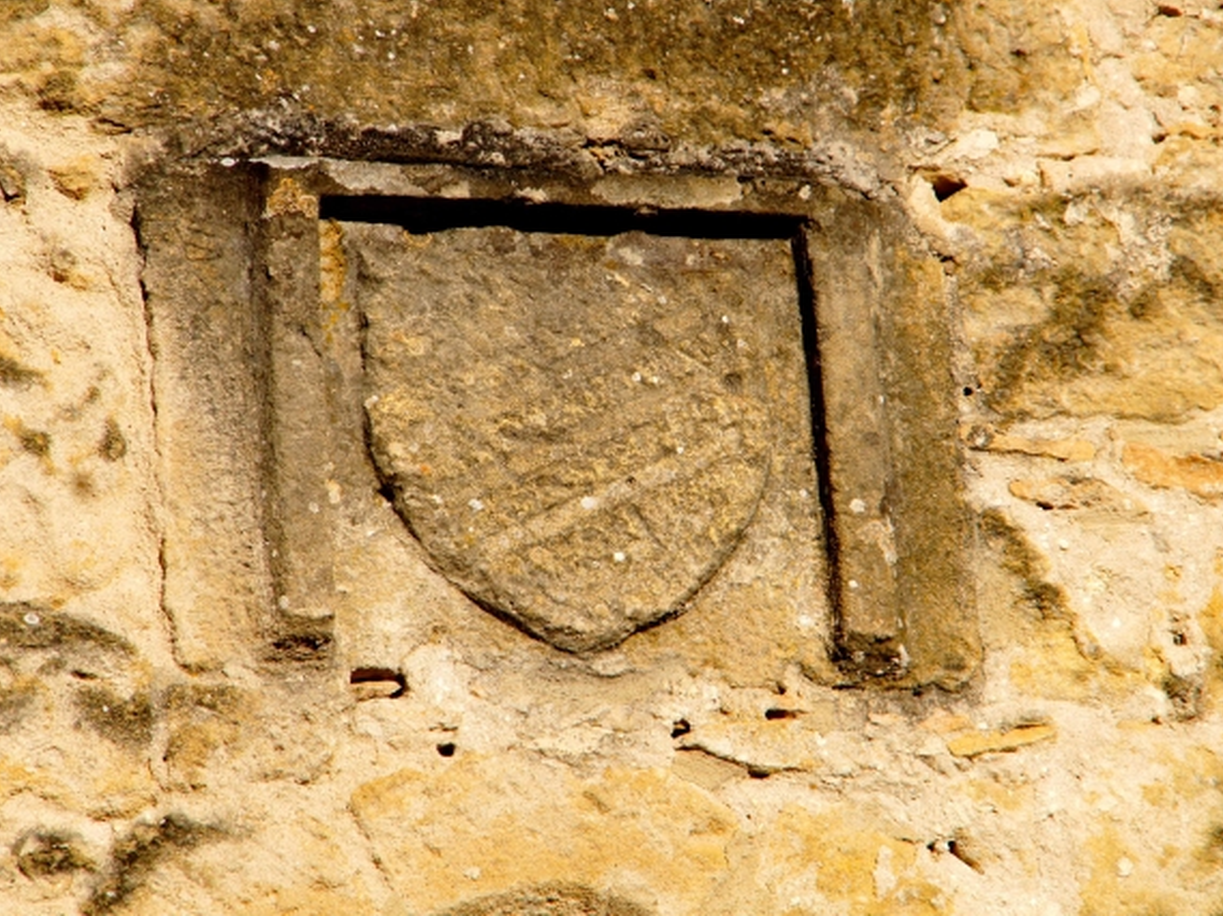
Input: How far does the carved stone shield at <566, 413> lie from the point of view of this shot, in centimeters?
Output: About 200.2 cm.
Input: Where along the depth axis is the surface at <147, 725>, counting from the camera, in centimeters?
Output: About 187.7 cm.
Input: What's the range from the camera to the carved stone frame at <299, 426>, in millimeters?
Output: About 1926 mm.
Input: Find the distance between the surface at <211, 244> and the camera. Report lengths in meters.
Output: About 1.937 m.
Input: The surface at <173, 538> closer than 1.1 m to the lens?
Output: No.
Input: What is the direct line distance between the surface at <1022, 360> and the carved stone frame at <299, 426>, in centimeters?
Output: About 70.9 cm.
